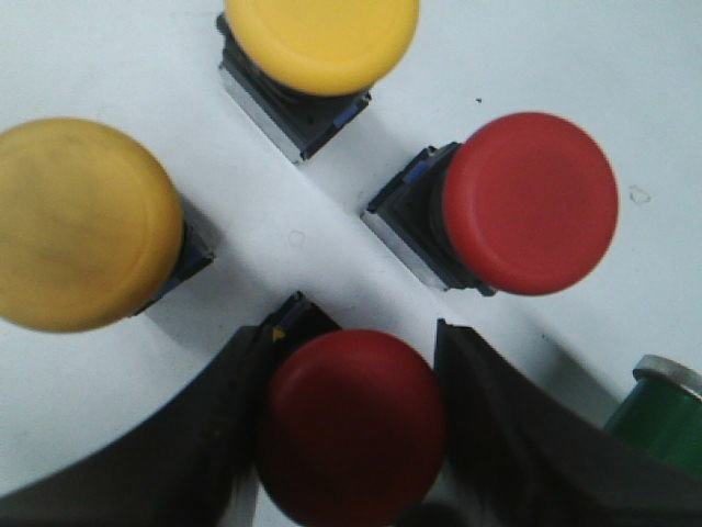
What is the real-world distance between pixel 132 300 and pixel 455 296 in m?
0.119

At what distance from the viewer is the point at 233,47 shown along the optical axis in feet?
0.447

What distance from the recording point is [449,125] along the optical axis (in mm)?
189

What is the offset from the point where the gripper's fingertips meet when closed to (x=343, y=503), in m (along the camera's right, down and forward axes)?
(-0.001, 0.014, -0.019)

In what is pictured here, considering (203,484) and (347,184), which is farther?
(347,184)

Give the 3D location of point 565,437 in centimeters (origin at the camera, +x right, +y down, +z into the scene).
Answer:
(2.8, 2.5, 7.1)

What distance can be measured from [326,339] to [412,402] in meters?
0.020

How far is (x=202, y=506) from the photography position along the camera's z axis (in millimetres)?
67

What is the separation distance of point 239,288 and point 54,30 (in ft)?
0.313

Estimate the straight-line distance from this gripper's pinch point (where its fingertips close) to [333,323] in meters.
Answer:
0.057

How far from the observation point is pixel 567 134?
4.48 inches

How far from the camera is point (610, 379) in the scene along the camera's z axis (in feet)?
0.649

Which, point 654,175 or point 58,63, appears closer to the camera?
point 58,63

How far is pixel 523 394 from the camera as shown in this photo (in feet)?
0.274

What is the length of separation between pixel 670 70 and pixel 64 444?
246 millimetres

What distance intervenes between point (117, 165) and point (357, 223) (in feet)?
0.317

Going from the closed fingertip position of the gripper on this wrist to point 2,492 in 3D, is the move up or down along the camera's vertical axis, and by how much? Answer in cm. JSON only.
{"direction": "down", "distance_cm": 4.0}

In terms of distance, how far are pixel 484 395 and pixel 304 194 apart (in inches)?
4.23

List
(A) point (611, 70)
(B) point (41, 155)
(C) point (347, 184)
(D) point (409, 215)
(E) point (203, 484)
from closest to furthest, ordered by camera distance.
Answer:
(E) point (203, 484) → (B) point (41, 155) → (D) point (409, 215) → (C) point (347, 184) → (A) point (611, 70)

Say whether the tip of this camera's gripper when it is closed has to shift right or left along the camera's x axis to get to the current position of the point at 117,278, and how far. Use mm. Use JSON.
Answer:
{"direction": "left", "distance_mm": 41}

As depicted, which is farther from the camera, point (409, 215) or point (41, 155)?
point (409, 215)

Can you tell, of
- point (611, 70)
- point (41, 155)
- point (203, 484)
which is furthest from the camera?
point (611, 70)

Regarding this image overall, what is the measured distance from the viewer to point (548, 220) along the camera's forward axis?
0.370ft

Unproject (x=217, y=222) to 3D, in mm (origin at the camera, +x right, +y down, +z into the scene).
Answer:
(-43, -6, 172)

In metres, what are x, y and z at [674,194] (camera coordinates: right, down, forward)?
(0.122, -0.017, 0.207)

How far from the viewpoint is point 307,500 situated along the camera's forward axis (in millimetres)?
97

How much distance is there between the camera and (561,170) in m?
0.113
